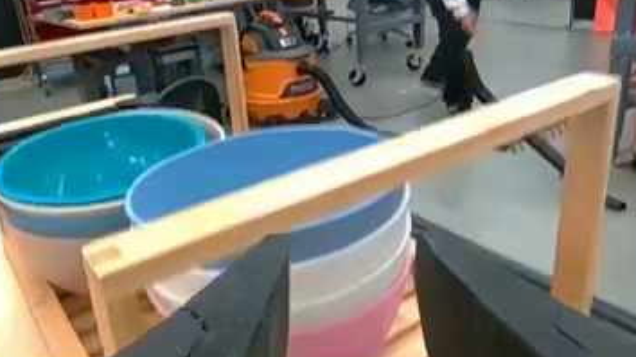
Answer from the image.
Distance between the blue bowl near (239, 160) and the point at (164, 69) please
Tell me briefly.
=> That's roughly 2.73 m.
From where the camera stands, is the point at (326, 282) or the blue bowl near (239, 160) closer? Tell me briefly.
=> Should be the point at (326, 282).
How far does the camera sit from the point at (457, 130)? Tell me briefly.
=> Maybe 0.22 m.
How much farther from the viewer is the point at (570, 34) than the point at (164, 69)? Tell me briefly.
=> The gap is 1.66 m.
What's the distance to the point at (507, 43) from the camera position? Tell me briefly.
=> The point at (507, 43) sits about 4.43 m away.
